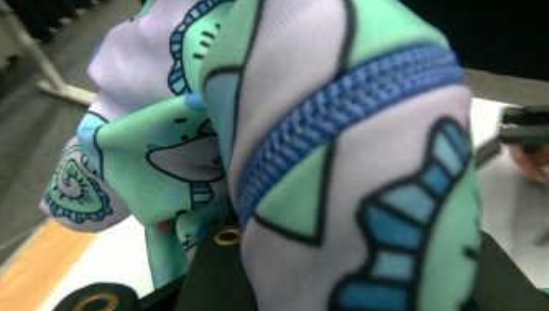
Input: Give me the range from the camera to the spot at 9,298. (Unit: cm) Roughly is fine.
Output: Roughly 41 centimetres.
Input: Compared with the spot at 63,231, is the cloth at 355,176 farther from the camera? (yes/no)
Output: No.
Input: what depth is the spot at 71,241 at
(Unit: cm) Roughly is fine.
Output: Roughly 45 centimetres.
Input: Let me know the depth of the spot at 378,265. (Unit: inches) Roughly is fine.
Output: 2 inches from the camera.
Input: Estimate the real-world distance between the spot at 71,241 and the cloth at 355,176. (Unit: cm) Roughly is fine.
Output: approx 50 centimetres
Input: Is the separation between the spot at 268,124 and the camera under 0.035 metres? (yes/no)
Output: No.
